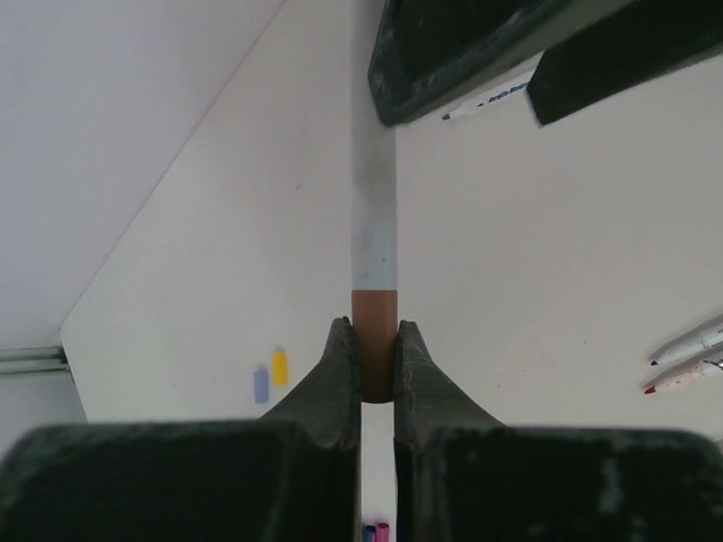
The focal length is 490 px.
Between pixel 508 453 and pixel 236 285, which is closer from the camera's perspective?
pixel 508 453

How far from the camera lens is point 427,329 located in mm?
386

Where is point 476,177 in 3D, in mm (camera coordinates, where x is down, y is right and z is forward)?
(-72, 89, 373)

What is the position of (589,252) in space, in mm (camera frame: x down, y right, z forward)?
(-13, 155, 321)

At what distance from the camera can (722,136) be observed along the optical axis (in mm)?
283

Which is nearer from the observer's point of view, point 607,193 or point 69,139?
point 607,193

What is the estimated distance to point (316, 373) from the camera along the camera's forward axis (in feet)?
0.326

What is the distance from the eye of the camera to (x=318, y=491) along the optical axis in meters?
0.042

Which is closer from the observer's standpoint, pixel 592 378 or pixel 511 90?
pixel 592 378

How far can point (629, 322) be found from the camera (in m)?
0.303

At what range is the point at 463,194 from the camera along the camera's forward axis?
379 mm

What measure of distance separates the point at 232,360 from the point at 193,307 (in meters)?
0.086

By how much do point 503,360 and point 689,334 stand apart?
12.0 cm

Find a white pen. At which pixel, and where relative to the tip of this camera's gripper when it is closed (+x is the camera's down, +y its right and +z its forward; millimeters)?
(501, 93), offset (-153, 99, 213)

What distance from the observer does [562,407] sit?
12.69 inches

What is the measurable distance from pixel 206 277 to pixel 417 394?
0.495m

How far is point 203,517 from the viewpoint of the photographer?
31 millimetres

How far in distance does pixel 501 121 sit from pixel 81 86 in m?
0.401
